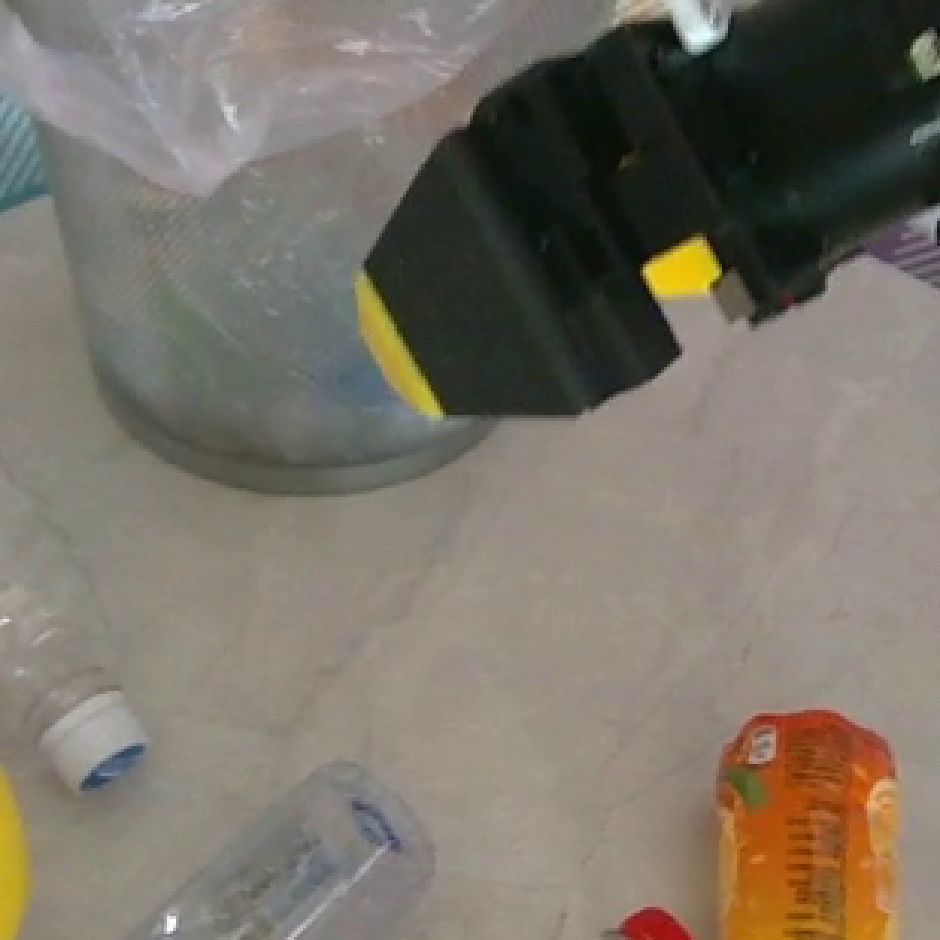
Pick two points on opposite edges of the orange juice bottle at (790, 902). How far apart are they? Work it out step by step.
Physical span ≈ 5.4 cm
Edges: (720, 902), (893, 902)
Span in the image = 893 − 720 = 173 px
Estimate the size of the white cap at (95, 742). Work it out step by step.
Physical span ≈ 2.8 cm
Edges: (74, 707), (117, 777)
Span in the image = √((117 − 74)² + (777 − 707)²) = 82 px
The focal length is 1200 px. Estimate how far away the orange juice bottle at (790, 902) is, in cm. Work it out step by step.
Distance = focal length × physical span / span in the image = 1200 × 5.4 / 173 = 37.5 cm
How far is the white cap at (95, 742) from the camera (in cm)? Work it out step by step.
Distance = focal length × physical span / span in the image = 1200 × 2.8 / 82 = 41.0 cm
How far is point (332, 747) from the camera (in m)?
0.444
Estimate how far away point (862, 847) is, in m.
0.380
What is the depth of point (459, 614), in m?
0.495
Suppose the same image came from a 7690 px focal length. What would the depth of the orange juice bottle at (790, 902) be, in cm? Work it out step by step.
Distance = focal length × physical span / span in the image = 7690 × 5.4 / 173 = 240.0 cm
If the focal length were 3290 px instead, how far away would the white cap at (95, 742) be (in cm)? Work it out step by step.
Distance = focal length × physical span / span in the image = 3290 × 2.8 / 82 = 112.3 cm
